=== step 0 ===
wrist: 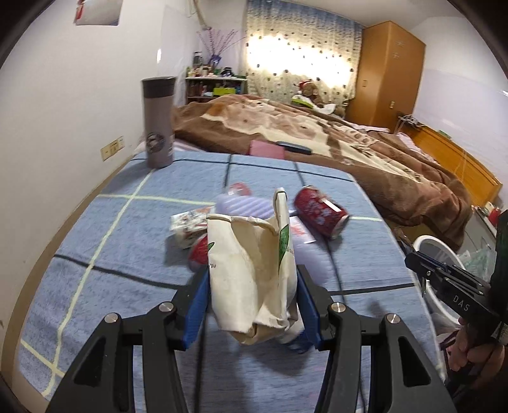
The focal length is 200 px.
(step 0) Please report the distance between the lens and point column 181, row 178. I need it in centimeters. It's 36.4 cm away.
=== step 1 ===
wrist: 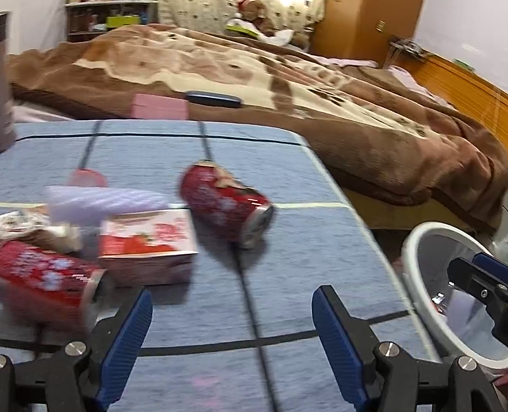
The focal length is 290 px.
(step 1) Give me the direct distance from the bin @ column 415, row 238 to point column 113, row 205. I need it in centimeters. It's about 34.6 cm.
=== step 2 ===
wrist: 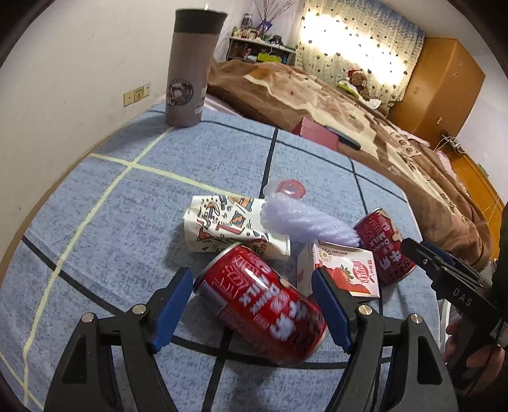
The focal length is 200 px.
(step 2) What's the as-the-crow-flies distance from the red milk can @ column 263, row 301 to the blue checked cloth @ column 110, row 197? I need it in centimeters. It comes to 18.5 cm.
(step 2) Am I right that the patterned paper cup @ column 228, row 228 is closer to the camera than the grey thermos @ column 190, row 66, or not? Yes.
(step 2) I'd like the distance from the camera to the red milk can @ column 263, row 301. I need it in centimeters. The depth is 10.3 cm.
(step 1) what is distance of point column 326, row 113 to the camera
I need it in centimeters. 83.5 cm from the camera.
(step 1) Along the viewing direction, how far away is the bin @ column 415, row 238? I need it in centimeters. It's about 33.6 cm away.
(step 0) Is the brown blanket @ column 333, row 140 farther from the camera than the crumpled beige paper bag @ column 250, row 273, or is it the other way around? The brown blanket.
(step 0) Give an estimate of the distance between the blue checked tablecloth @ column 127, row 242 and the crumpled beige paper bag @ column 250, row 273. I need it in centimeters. About 21.0 cm apart.
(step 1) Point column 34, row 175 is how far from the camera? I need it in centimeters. Approximately 27.6 cm.
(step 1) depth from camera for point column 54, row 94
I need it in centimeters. It's roughly 47.9 cm from the lens.
